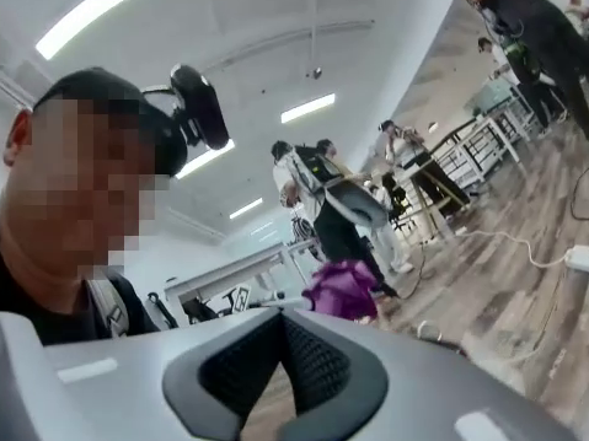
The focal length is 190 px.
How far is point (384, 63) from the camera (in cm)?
281.7
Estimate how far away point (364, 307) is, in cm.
23.7
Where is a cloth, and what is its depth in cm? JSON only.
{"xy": [343, 288], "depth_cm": 24.6}
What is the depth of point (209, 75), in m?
2.37
